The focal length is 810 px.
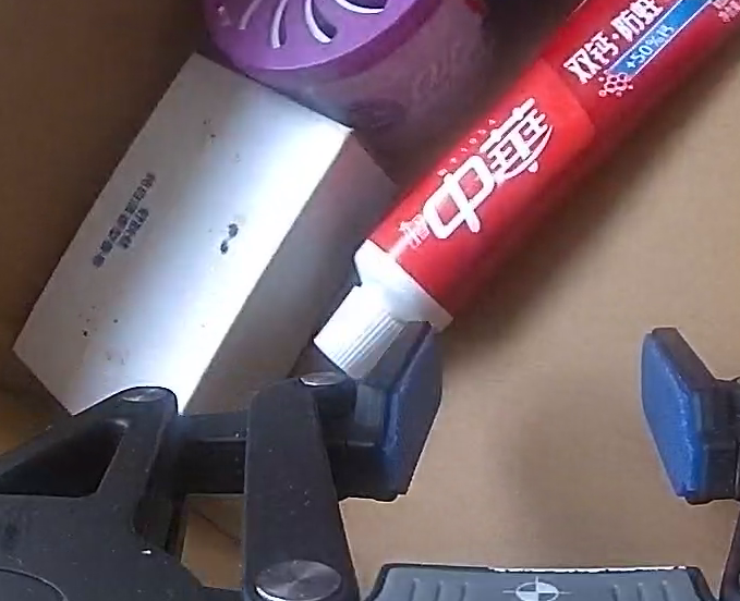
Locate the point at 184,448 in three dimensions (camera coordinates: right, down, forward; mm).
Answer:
(-23, 18, 98)

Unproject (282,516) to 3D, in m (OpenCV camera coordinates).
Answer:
(-0.009, 0.021, 0.078)

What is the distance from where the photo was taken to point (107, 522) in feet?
0.247

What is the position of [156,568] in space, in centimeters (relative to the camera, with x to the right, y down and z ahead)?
(-1.9, 2.4, 6.9)

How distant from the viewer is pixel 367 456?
10.5 centimetres

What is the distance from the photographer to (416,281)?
0.187 metres

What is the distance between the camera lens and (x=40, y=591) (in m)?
0.064

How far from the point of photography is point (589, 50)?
0.617ft

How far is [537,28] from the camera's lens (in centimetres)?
21.3

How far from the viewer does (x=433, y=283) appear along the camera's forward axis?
0.187m

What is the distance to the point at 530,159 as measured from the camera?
0.608 ft

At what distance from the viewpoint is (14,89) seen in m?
0.189

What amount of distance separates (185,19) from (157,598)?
0.605 feet
